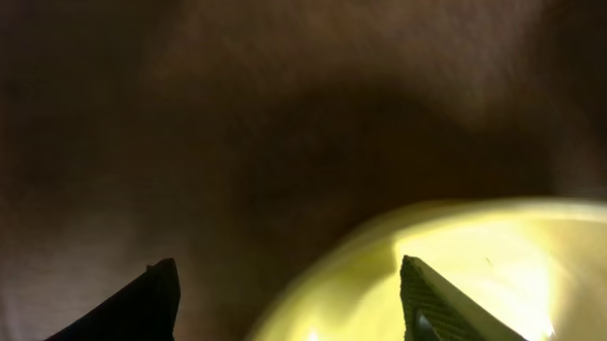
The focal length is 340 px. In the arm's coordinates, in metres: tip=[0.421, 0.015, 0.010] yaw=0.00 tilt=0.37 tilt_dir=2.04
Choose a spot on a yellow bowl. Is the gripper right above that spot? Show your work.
Yellow bowl: at (522, 251)
Going straight down, the gripper lands at: (291, 251)
Offset right in the image ≈ 0.071 m
Offset up in the image ≈ 0.005 m
Image right, in the arm's axes = (cos(yaw), sin(yaw)) = (cos(0.00), sin(0.00)) = (1.000, 0.000)
Image up, in the arm's axes = (-sin(yaw), cos(yaw)) = (0.000, 1.000)
Move = offset right × image right + offset up × image up = 0.071 × (1.000, 0.000) + 0.005 × (0.000, 1.000) = (0.071, 0.005) m
Goal = tip + move = (0.421, 0.015) + (0.071, 0.005) = (0.492, 0.020) m
Distance to move = √(0.071² + 0.005²) = 0.071 m
Lined up (within 0.02 m)? 0.071 ≥ 0.02, so no
